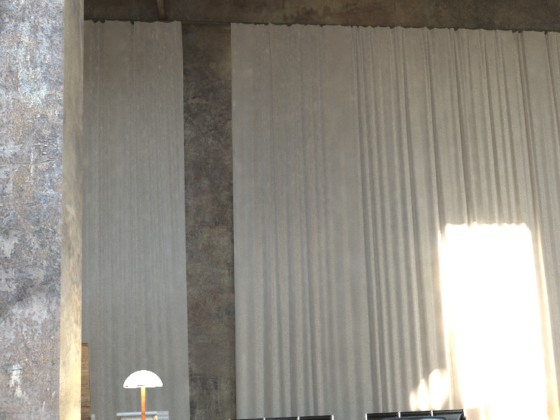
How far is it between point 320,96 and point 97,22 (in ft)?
15.2

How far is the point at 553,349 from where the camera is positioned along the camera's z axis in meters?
12.6

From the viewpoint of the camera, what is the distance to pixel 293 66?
1387 centimetres

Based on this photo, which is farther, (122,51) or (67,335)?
(122,51)

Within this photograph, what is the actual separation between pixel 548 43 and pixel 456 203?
423 cm

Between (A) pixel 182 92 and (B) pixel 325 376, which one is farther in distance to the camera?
(A) pixel 182 92

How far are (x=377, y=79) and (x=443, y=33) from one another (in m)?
1.81

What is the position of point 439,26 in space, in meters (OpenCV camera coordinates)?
(3.39, -3.86, 14.68)

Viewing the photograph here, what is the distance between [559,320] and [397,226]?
12.2 feet

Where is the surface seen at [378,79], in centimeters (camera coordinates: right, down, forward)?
(202, -262, 1397)

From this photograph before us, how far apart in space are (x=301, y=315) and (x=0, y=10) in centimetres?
900

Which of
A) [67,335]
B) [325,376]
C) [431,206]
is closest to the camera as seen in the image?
[67,335]

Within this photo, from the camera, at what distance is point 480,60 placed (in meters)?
14.3

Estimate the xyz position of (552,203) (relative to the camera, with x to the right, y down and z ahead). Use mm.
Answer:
(5546, -135, 13557)

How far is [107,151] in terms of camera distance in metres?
13.0

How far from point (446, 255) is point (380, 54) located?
438 cm

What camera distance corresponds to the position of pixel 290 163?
13266 millimetres

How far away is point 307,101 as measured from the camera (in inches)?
539

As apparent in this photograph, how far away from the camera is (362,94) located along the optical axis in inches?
544

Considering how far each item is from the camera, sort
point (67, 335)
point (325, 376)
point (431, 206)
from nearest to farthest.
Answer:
point (67, 335) → point (325, 376) → point (431, 206)

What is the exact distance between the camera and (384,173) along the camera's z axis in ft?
44.0

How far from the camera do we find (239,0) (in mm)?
14417

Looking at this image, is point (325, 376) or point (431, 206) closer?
point (325, 376)
